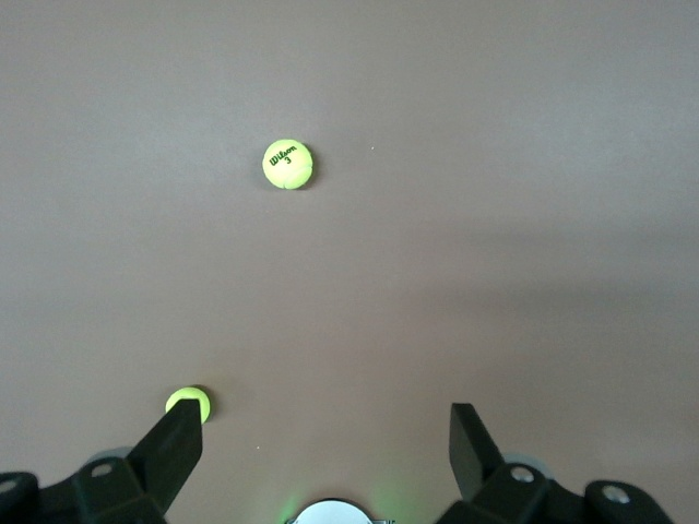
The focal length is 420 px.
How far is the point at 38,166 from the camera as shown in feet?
2.096

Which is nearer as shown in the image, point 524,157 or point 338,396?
point 524,157

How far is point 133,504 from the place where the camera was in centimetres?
8.8

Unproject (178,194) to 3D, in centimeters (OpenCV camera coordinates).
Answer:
(-26.5, -10.9, 64.1)

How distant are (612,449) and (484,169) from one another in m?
0.516

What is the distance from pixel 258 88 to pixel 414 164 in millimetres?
251

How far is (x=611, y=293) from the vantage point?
65.0cm

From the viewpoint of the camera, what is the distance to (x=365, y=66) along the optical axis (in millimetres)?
597

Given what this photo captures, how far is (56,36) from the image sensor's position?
0.602m

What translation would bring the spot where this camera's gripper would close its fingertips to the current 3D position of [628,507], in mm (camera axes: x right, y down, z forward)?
(70, -10, -73)

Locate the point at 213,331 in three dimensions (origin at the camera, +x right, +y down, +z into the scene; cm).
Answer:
(-22.5, 10.5, 68.3)

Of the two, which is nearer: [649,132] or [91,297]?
[649,132]

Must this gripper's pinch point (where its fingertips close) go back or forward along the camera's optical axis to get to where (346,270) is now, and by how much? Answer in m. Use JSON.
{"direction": "forward", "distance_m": 0.492}

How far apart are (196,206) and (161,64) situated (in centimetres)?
20.7

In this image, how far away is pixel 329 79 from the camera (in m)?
0.602

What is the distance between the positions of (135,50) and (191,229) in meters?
0.266

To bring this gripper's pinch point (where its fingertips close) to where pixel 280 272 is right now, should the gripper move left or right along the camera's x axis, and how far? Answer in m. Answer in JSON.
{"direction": "left", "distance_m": 0.103}

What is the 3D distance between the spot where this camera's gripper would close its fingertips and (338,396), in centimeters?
55.6

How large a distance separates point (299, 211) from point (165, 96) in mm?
255

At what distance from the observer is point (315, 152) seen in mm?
622

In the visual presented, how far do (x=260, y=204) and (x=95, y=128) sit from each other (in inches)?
10.58

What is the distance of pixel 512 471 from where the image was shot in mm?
106

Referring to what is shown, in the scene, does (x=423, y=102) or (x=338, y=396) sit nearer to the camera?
(x=423, y=102)

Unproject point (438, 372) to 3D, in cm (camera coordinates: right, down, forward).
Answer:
(13.9, 17.2, 68.5)

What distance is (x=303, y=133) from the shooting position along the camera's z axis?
61.8 centimetres
